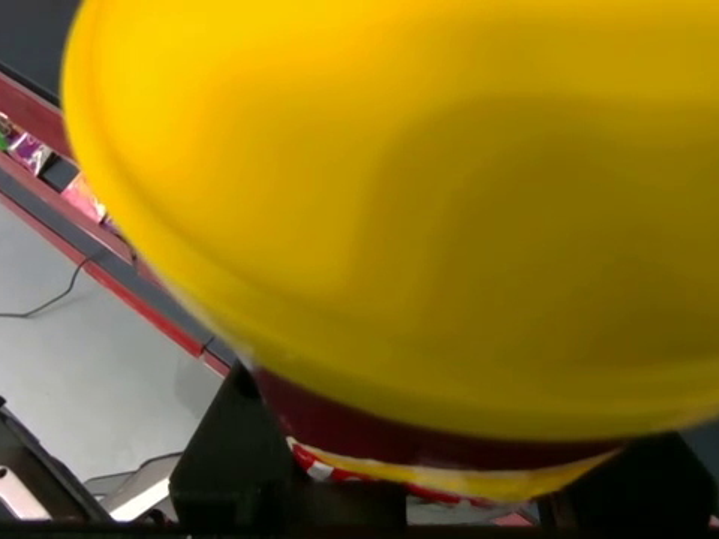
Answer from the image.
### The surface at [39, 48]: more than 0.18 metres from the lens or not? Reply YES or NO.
YES

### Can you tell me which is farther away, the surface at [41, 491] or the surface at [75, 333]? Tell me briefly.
The more distant is the surface at [75, 333].

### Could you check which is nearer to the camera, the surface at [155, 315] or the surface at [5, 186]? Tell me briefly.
The surface at [155, 315] is the nearer one.

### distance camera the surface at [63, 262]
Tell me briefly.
It's about 1.42 metres away.

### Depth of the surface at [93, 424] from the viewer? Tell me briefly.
Roughly 1.26 metres from the viewpoint.

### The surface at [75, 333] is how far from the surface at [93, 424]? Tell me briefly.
Somewhere around 0.26 metres.

